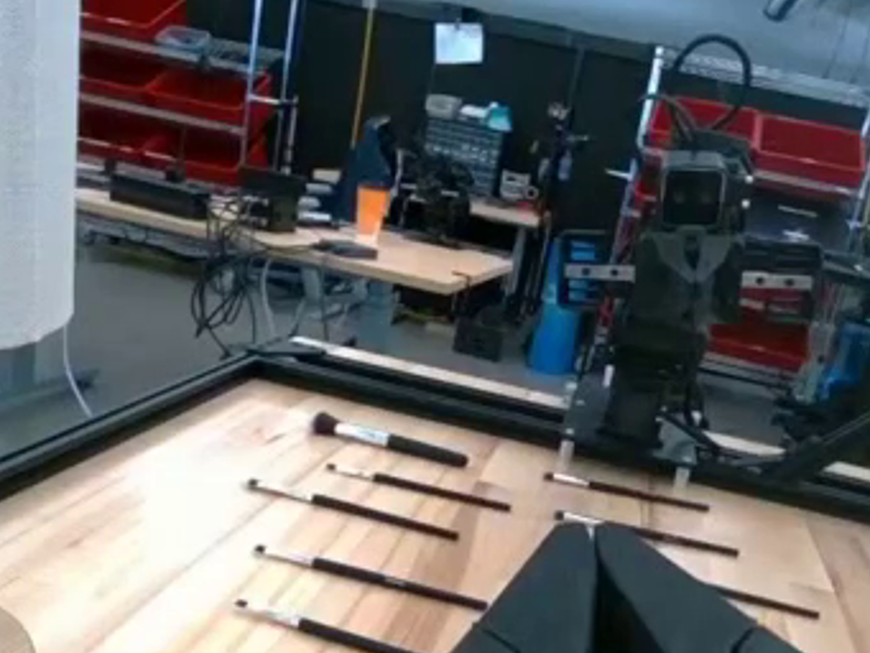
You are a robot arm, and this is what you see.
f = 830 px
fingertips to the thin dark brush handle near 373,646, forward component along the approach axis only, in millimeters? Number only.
255
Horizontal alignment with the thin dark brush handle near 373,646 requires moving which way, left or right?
left
